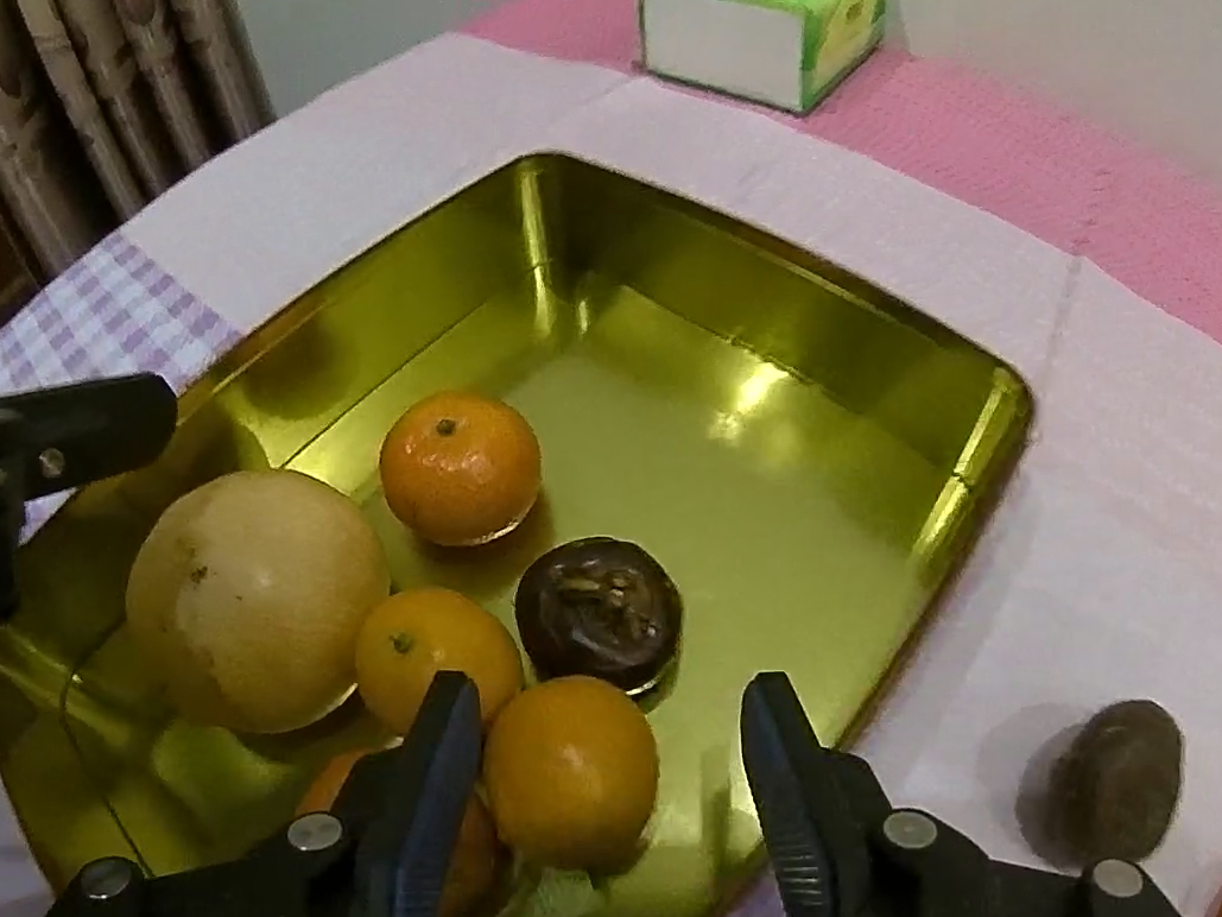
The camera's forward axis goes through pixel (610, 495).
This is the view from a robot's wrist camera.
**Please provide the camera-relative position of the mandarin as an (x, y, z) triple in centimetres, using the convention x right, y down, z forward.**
(-3.5, -0.9, 17.3)

